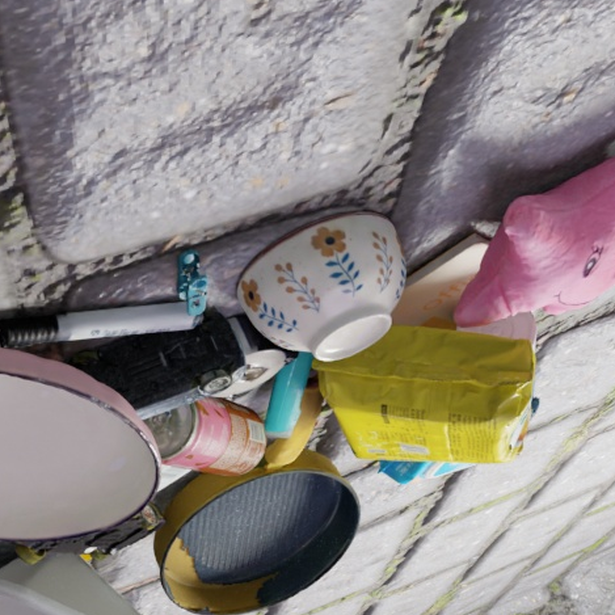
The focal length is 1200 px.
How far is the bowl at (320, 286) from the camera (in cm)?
78.6
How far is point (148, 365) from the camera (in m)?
0.75
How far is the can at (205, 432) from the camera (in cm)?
87.7
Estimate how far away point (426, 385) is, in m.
0.90
